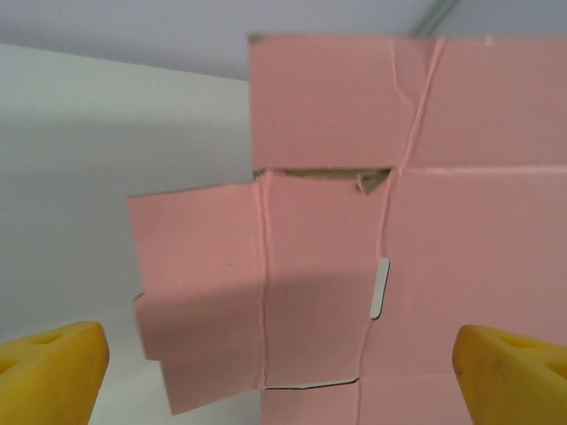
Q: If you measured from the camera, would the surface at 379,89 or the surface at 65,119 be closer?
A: The surface at 379,89.
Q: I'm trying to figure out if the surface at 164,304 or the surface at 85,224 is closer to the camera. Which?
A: The surface at 164,304.
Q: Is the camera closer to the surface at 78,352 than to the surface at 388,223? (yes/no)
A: Yes.
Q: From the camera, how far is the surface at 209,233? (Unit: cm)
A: About 11.3cm.
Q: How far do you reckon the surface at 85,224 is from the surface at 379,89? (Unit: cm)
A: About 30.9cm.
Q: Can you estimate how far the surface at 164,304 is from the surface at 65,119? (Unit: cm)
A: About 36.0cm.
